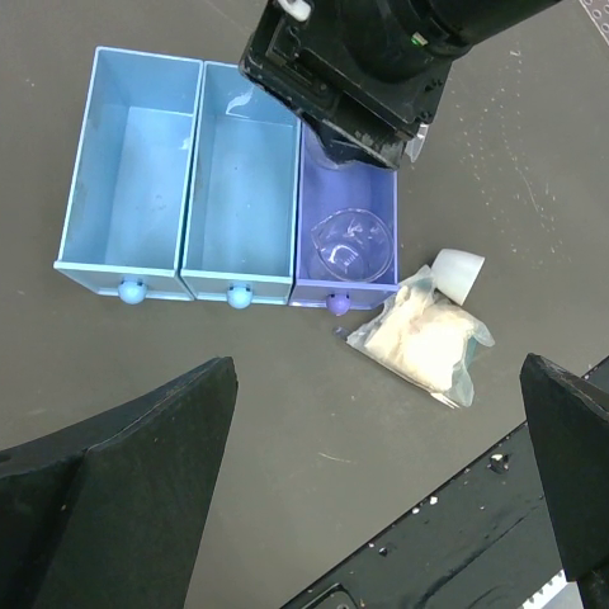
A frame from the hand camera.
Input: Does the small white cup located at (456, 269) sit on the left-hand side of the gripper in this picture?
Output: no
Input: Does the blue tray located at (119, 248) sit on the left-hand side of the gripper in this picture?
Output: yes
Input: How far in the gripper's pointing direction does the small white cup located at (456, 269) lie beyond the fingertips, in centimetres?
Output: 21.2 cm in the pointing direction.
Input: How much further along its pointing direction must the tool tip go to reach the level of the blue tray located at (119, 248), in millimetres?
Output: Roughly 203 mm.
